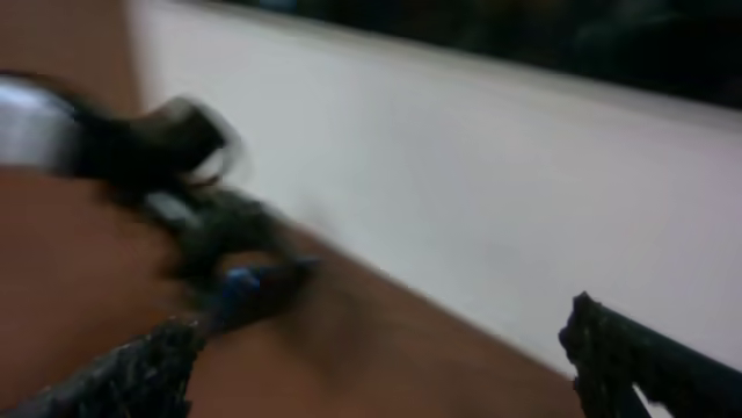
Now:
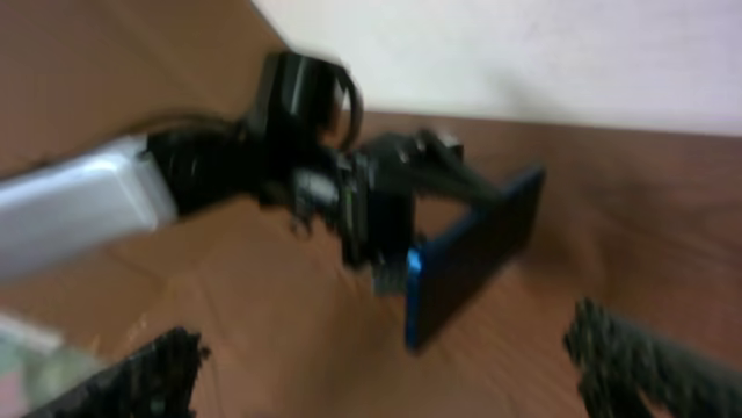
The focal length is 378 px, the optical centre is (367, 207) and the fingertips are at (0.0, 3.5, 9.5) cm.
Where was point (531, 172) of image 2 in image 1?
[315, 258]
